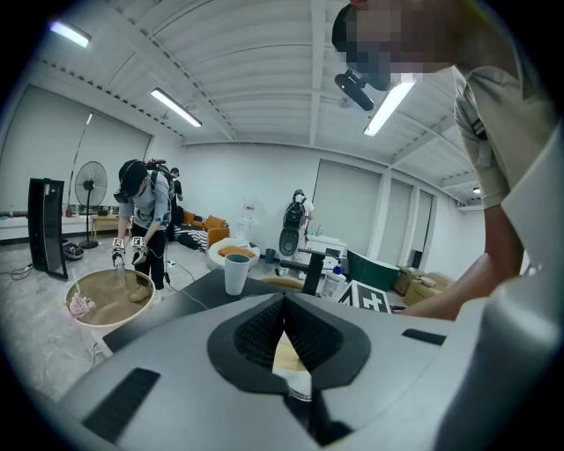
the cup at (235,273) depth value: 0.38 m
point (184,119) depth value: 2.25 m
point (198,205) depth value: 3.31 m
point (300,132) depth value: 2.50 m
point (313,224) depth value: 3.03 m
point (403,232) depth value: 2.68 m
